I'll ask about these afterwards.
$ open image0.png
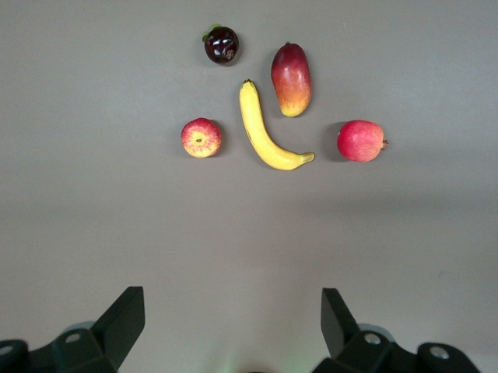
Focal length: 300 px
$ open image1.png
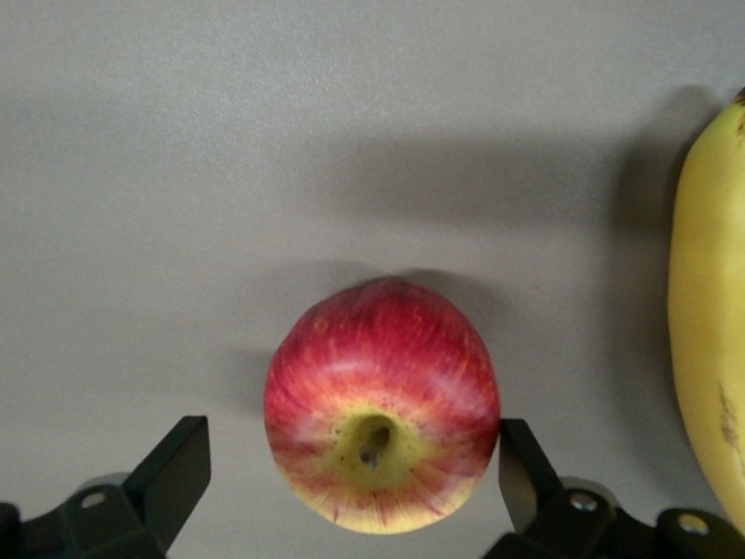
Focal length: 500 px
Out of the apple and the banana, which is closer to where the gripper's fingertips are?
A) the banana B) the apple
B)
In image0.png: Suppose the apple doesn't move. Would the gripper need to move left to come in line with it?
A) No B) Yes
B)
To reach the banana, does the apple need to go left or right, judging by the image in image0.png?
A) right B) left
A)
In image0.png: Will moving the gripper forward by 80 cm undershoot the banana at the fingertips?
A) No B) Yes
A)
